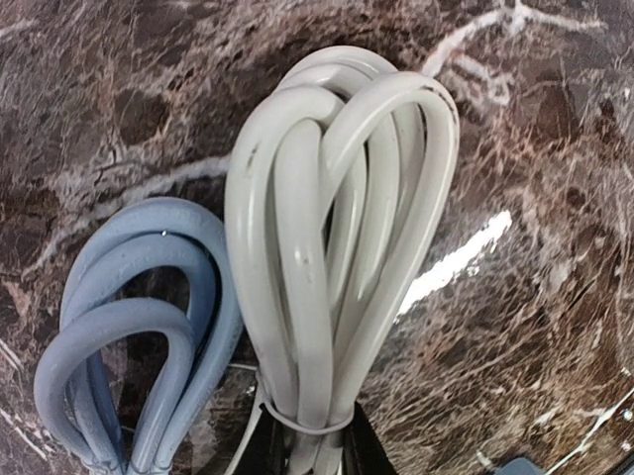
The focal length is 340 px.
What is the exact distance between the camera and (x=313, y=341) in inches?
2.58

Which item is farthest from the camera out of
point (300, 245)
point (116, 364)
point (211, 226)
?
point (116, 364)

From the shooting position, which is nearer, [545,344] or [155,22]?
[155,22]

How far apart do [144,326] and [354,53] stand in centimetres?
8.4

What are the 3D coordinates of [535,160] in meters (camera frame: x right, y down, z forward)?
(0.071, -0.024, 0.088)

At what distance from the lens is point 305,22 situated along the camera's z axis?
0.076 m

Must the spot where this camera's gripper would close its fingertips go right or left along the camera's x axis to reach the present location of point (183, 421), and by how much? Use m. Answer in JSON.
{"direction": "left", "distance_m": 0.044}

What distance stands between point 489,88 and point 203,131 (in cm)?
8.1

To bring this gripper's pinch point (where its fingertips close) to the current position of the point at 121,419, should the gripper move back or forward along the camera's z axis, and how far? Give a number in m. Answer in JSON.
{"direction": "forward", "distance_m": 0.017}

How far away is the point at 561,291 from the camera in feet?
0.333

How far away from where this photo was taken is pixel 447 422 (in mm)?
116

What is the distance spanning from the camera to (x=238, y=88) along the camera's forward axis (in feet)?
0.263

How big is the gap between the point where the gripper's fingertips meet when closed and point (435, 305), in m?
0.050

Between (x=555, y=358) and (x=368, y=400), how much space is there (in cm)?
8.3

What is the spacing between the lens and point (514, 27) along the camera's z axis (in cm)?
7.6

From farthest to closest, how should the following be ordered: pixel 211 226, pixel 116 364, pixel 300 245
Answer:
pixel 116 364 → pixel 211 226 → pixel 300 245

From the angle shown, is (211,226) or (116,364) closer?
(211,226)

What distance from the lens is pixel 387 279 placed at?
0.237 ft

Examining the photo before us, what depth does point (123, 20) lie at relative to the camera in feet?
0.237

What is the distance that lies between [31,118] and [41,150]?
0.012 m

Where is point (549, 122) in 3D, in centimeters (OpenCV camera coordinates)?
(7.6, -3.7, 8.4)

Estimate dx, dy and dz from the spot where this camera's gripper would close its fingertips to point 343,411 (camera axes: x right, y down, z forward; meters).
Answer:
(0.006, -0.012, -0.017)

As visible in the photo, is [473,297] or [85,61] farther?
[473,297]

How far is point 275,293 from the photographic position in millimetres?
65

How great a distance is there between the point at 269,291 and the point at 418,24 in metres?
0.079

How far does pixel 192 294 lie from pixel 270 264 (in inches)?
1.45

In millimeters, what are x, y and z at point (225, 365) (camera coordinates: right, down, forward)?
(-25, 38, 96)
